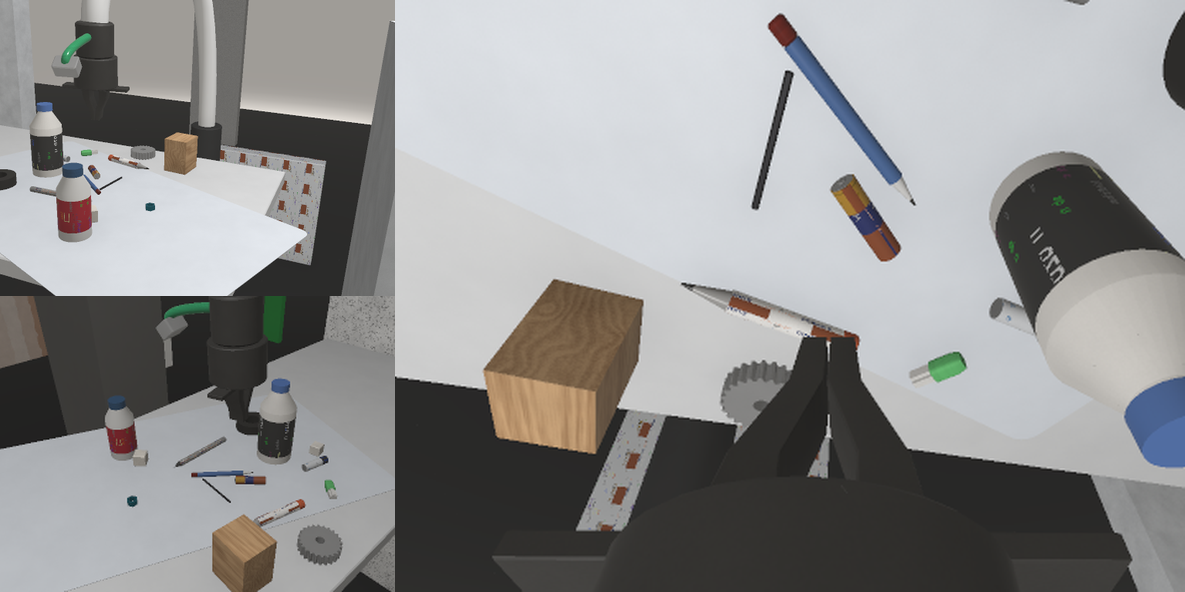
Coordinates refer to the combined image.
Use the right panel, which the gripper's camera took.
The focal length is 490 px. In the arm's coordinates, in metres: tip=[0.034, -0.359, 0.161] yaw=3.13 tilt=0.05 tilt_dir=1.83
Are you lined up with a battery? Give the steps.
Battery: pixel (866, 218)
Going straight down, the gripper lands at: (838, 193)
Error right in the image ≈ 0.014 m
Error up in the image ≈ -0.013 m
Image right, in the arm's axes = (cos(yaw), sin(yaw)) = (cos(3.13), sin(3.13)) = (-1.000, 0.012)
Image up, in the arm's axes = (-sin(yaw), cos(yaw)) = (-0.012, -1.000)
Move = error right * image right + error up * image up = 0.014 * (-1.000, 0.012) + (-0.013) * (-0.012, -1.000) = (-0.014, 0.013) m
New position = tip + move = (0.034, -0.359) + (-0.014, 0.013) = (0.020, -0.346) m
Length of the move = sqrt((-0.014)^2 + 0.013^2) = 0.019 m
Lined up (within 0.02 m)? 0.019 < 0.02, so yes
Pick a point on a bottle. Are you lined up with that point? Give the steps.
Bottle: pixel (1116, 307)
Going straight down, the gripper lands at: (838, 193)
Error right in the image ≈ 0.097 m
Error up in the image ≈ 0.006 m (as if seen from straight overhead; perspective puts the point's pixel below the landing spot)
Image right, in the arm's axes = (cos(yaw), sin(yaw)) = (cos(3.13), sin(3.13)) = (-1.000, 0.012)
Image up, in the arm's axes = (-sin(yaw), cos(yaw)) = (-0.012, -1.000)
Move = error right * image right + error up * image up = 0.097 * (-1.000, 0.012) + 0.006 * (-0.012, -1.000) = (-0.097, -0.005) m
New position = tip + move = (0.034, -0.359) + (-0.097, -0.005) = (-0.063, -0.364) m
Length of the move = sqrt((-0.097)^2 + (-0.005)^2) = 0.097 m
Lined up (within 0.02 m)? 0.097 >= 0.02, so no
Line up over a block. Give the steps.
Block: pixel (565, 367)
Going straight down, the gripper lands at: (838, 193)
Error right in the image ≈ -0.141 m
Error up in the image ≈ -0.072 m
Image right, in the arm's axes = (cos(yaw), sin(yaw)) = (cos(3.13), sin(3.13)) = (-1.000, 0.012)
Image up, in the arm's axes = (-sin(yaw), cos(yaw)) = (-0.012, -1.000)
Move = error right * image right + error up * image up = -0.141 * (-1.000, 0.012) + (-0.072) * (-0.012, -1.000) = (0.142, 0.070) m
New position = tip + move = (0.034, -0.359) + (0.142, 0.070) = (0.176, -0.289) m
Length of the move = sqrt(0.142^2 + 0.070^2) = 0.158 m
Lined up to begin with (within 0.02 m)? 0.158 >= 0.02, so no
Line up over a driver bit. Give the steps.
Driver bit: pixel (773, 138)
Going straight down, the gripper lands at: (838, 193)
Error right in the image ≈ -0.030 m
Error up in the image ≈ 0.025 m
Image right, in the arm's axes = (cos(yaw), sin(yaw)) = (cos(3.13), sin(3.13)) = (-1.000, 0.012)
Image up, in the arm's axes = (-sin(yaw), cos(yaw)) = (-0.012, -1.000)
Move = error right * image right + error up * image up = -0.030 * (-1.000, 0.012) + 0.025 * (-0.012, -1.000) = (0.030, -0.025) m
New position = tip + move = (0.034, -0.359) + (0.030, -0.025) = (0.064, -0.384) m
Length of the move = sqrt(0.030^2 + (-0.025)^2) = 0.039 m
Lined up to begin with (within 0.02 m)? 0.039 >= 0.02, so no
